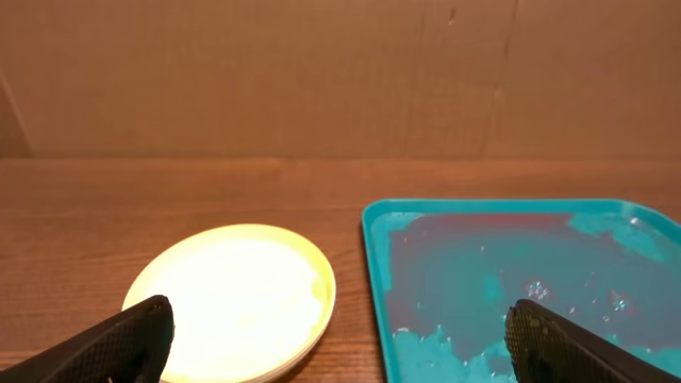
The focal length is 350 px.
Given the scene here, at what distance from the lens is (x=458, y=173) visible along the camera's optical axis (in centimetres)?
58.4

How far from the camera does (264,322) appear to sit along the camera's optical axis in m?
0.309

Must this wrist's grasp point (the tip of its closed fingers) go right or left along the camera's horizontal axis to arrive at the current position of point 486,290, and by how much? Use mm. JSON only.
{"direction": "right", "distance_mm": 150}

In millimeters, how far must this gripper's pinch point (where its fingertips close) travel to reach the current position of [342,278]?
281

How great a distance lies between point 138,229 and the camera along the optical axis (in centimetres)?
43.4

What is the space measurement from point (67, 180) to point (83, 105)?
126 millimetres

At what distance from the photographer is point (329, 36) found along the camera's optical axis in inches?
20.85

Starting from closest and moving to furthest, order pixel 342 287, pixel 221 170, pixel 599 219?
pixel 342 287 < pixel 599 219 < pixel 221 170

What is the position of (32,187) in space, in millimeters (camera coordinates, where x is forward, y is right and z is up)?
(508, -461, 7)

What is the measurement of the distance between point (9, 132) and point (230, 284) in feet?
1.761

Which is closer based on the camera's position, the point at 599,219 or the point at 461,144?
the point at 599,219

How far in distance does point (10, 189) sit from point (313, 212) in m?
0.451

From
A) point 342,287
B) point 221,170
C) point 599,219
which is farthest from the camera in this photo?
point 221,170

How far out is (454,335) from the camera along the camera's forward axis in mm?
311

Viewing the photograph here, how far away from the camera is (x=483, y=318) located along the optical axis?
328mm

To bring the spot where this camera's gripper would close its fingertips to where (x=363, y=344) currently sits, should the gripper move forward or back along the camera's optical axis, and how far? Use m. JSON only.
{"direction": "forward", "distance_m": 0.207}

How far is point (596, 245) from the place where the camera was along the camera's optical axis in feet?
1.394

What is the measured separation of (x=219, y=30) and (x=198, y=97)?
0.112 m

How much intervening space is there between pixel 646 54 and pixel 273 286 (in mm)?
695

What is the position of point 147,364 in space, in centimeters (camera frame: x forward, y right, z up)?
(8.3, -4.7, -4.2)

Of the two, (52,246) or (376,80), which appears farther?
(376,80)

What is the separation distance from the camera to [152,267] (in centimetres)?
33.0

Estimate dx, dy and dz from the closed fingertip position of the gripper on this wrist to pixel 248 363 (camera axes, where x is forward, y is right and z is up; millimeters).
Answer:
(178, -74, -102)

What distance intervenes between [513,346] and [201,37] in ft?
1.874

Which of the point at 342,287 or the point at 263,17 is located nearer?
the point at 342,287

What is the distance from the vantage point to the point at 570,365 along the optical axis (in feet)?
0.233

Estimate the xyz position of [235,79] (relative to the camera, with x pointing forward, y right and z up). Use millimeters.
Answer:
(552, -172, 182)
